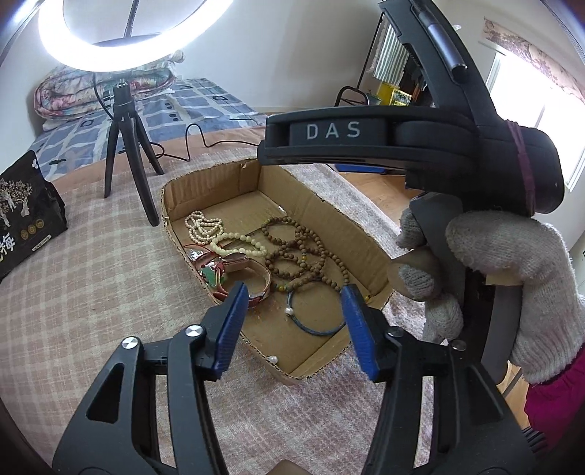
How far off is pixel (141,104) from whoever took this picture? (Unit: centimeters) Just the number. 66.1
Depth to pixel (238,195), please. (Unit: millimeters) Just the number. 339
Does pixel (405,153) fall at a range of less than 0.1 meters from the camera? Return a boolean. true
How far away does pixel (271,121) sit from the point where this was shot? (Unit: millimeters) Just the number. 84
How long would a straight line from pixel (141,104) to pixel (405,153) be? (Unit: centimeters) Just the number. 102.1
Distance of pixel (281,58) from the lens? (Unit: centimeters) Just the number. 136.1
